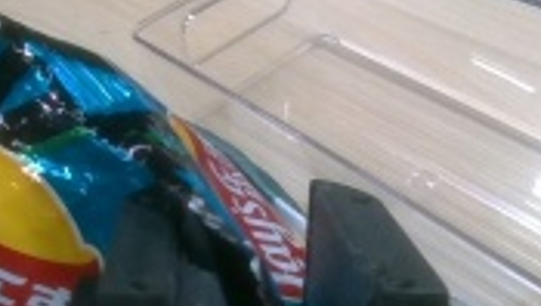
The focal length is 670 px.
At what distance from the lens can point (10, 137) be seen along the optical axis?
117 millimetres

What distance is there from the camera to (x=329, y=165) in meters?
0.37

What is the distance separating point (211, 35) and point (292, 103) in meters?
0.09

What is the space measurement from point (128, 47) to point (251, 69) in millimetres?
88

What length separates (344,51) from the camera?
1.453 feet

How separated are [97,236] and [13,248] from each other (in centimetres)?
1.4

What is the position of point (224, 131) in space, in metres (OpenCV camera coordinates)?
(-0.028, -0.012, 0.387)

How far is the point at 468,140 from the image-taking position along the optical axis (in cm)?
38.3

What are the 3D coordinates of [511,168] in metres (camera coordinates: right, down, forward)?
(0.123, 0.009, 0.367)

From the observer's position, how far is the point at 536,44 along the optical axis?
443 mm

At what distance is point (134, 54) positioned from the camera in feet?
1.46

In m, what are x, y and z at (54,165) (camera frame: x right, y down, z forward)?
(-0.037, 0.002, 0.112)

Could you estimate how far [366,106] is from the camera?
15.86 inches

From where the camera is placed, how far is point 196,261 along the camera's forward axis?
0.10 metres

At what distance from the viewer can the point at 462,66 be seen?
1.410 feet

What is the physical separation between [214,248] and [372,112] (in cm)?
30.8
